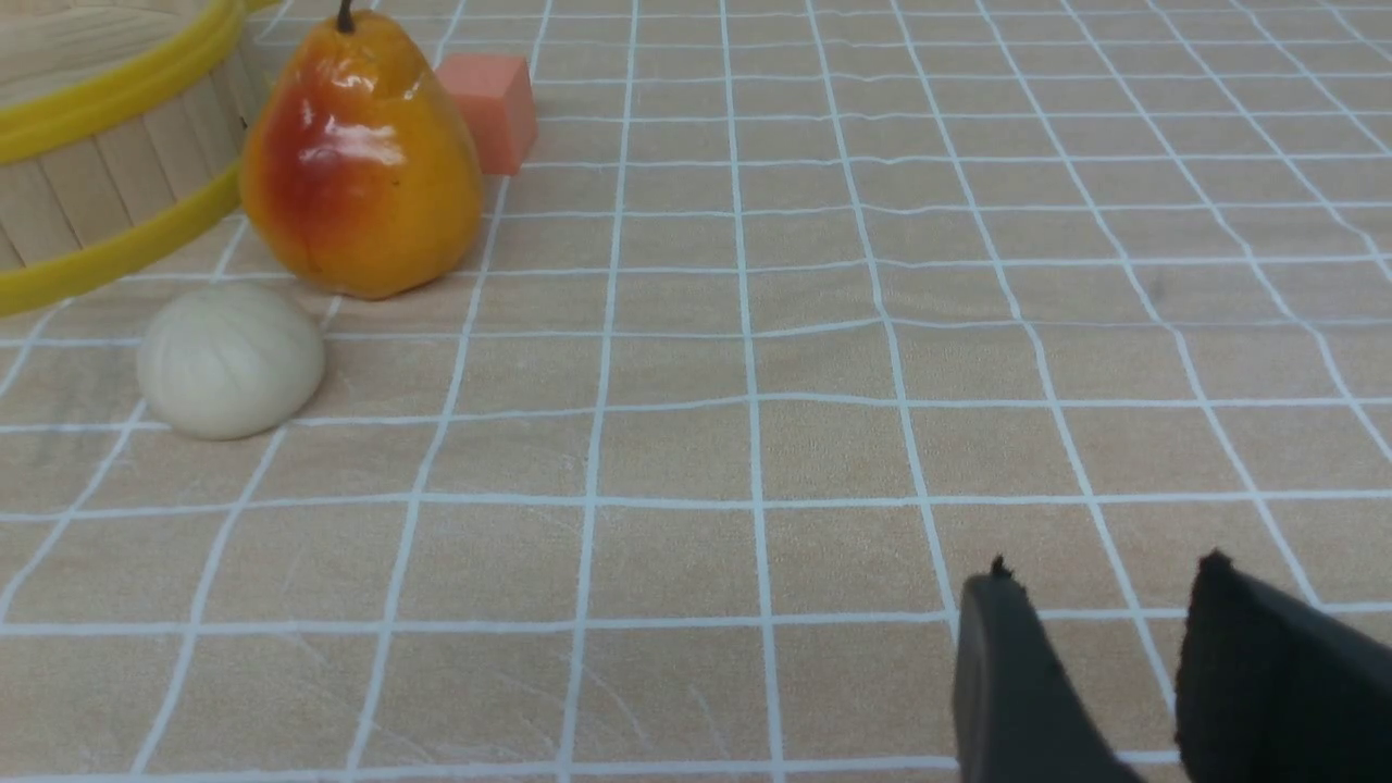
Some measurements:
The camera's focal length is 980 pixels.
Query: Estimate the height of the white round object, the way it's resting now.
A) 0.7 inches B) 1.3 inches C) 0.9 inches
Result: B
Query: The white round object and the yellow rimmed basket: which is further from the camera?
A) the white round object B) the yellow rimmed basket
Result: B
